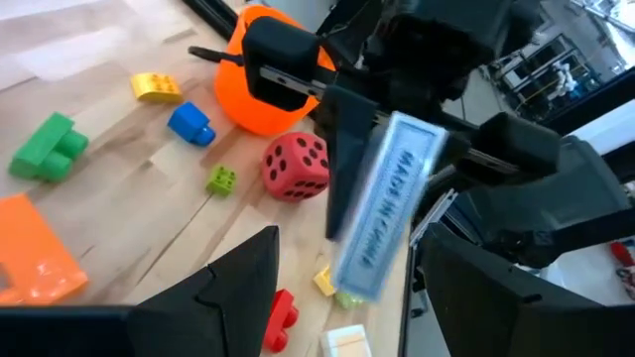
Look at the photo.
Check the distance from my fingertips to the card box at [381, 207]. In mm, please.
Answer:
15 mm
